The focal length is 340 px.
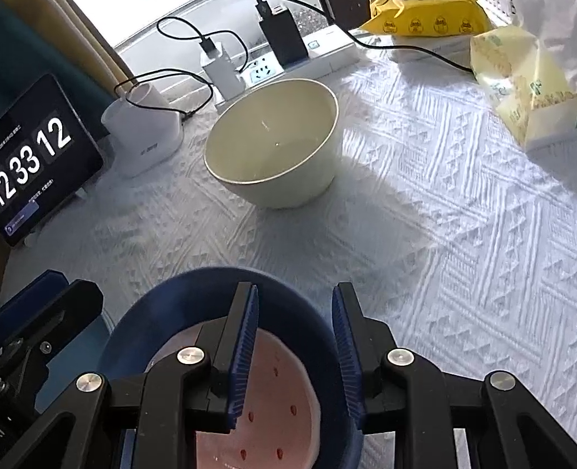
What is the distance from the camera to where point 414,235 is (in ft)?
0.795

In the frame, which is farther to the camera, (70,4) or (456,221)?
(70,4)

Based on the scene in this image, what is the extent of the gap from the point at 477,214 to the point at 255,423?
21.6 cm

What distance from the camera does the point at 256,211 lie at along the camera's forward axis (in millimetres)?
311

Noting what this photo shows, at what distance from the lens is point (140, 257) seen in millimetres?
339

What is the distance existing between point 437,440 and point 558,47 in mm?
300

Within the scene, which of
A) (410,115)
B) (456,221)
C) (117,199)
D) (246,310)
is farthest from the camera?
(117,199)

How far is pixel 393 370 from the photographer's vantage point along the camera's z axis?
77mm

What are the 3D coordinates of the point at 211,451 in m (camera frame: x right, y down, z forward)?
(-0.054, 0.153, 0.200)

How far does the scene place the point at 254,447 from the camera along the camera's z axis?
0.197 metres

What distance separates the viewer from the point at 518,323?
7.10 inches

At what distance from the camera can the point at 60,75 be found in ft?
1.205

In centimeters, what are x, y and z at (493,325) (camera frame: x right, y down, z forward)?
(13.2, 6.2, 18.8)

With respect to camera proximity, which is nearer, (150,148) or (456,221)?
(456,221)

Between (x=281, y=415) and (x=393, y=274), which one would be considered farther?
(x=393, y=274)

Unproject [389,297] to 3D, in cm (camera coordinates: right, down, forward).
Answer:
(6.9, 4.4, 22.8)

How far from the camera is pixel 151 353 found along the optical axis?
201 mm

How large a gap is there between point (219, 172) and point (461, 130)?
216mm

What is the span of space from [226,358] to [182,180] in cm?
32.6

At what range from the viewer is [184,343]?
0.197 metres

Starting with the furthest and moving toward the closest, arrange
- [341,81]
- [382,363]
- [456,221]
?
[341,81] → [456,221] → [382,363]

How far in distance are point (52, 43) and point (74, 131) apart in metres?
0.136

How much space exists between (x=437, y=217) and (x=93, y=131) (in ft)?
1.615
